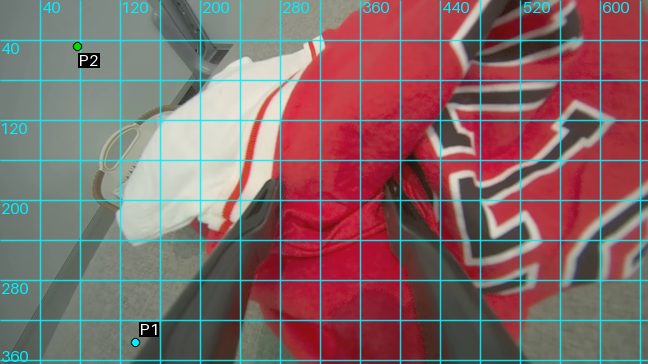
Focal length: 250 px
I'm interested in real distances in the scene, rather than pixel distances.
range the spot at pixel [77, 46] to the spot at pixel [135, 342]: 51.1 cm
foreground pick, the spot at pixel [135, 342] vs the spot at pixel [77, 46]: the spot at pixel [135, 342]
